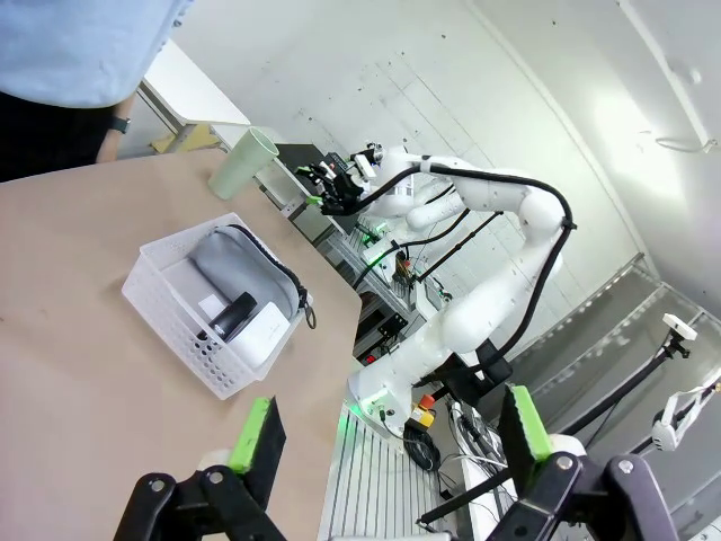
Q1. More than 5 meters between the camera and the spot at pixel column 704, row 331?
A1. no

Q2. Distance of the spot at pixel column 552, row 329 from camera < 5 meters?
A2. yes

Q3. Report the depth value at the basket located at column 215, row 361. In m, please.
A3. ~0.47 meters

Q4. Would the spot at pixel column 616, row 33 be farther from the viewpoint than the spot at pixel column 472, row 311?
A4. yes

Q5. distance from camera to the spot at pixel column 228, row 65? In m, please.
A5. ~2.74 meters

